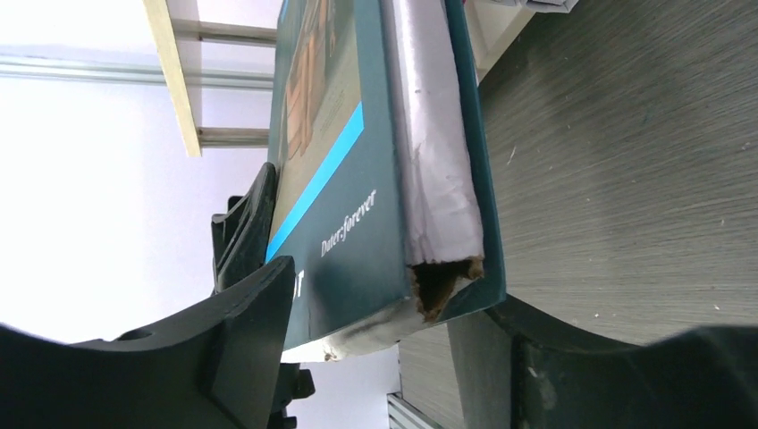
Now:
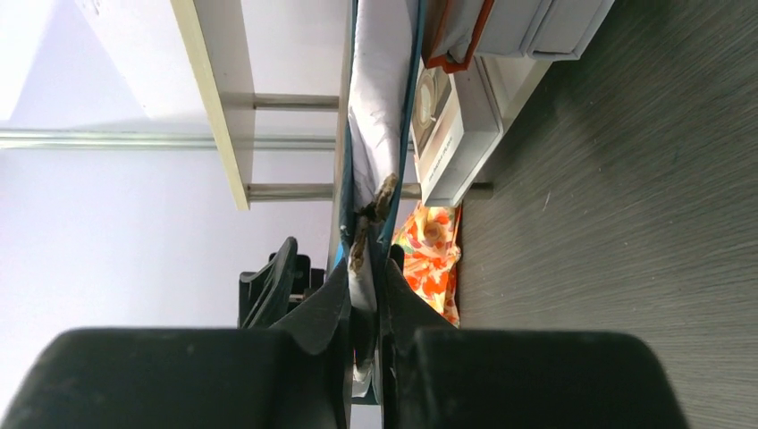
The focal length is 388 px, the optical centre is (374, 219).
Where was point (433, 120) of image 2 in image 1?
hidden
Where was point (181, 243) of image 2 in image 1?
[115, 190]
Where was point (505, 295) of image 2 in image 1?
hidden
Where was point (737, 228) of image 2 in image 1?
[694, 189]
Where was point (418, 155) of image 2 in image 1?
hidden
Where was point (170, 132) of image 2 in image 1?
[91, 61]
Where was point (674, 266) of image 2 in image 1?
[632, 222]
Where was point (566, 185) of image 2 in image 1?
[533, 140]
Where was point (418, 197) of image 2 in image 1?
hidden
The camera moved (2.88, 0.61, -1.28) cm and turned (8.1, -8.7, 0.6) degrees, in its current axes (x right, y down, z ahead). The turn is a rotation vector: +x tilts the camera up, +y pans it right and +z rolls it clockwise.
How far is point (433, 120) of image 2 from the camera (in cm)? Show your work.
Same point in image 1: hidden, so can't triangulate
Depth by eye ≈ 46.3 cm
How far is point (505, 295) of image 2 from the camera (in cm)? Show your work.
Same point in image 1: hidden, so can't triangulate
Depth by eye ≈ 51.3 cm
